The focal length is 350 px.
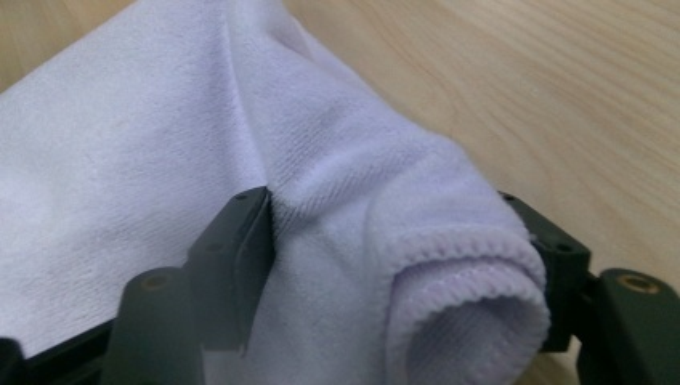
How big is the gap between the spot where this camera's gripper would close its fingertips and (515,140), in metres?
0.059

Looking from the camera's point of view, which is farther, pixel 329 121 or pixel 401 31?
pixel 401 31

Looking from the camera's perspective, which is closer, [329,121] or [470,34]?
[329,121]

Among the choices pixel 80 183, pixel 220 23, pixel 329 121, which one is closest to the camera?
pixel 329 121

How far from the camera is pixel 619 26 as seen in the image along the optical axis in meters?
0.133

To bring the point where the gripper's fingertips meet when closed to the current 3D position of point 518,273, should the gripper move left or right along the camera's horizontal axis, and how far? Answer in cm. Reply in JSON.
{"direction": "right", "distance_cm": 2.4}

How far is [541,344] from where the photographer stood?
6.9 centimetres

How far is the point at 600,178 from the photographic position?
11.0 cm

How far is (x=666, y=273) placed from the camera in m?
0.096

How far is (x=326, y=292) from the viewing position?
8.5cm

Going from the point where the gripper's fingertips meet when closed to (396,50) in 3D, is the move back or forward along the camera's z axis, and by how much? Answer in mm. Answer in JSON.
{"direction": "forward", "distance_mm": 38}

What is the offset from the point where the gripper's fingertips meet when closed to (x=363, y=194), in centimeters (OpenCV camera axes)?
(-0.3, -0.6, -2.6)

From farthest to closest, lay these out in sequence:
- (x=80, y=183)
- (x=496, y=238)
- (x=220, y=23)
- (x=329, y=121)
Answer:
1. (x=220, y=23)
2. (x=80, y=183)
3. (x=329, y=121)
4. (x=496, y=238)

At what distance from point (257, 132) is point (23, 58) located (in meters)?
0.199

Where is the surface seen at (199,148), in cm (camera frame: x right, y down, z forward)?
(-5.2, -1.6, 13.0)

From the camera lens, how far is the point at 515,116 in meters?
0.126

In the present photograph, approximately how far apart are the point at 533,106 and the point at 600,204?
4.1 centimetres

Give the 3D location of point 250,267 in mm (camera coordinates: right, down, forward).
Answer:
(-19, 16, 76)

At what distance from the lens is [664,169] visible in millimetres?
107

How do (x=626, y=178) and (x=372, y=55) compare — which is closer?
(x=626, y=178)

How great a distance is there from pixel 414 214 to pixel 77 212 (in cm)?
11.6

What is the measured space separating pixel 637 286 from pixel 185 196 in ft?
0.408

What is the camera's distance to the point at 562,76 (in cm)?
12.9

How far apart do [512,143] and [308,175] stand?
0.075 meters

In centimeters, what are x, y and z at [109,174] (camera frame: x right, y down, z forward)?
(-8.4, -0.7, 12.6)

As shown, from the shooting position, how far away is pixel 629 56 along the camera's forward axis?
12.7cm

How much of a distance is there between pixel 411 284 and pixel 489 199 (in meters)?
0.026
